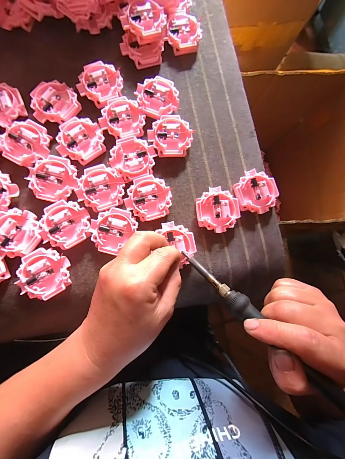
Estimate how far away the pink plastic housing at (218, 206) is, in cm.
25.6
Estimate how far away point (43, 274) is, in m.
0.221
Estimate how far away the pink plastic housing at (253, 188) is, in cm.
26.4
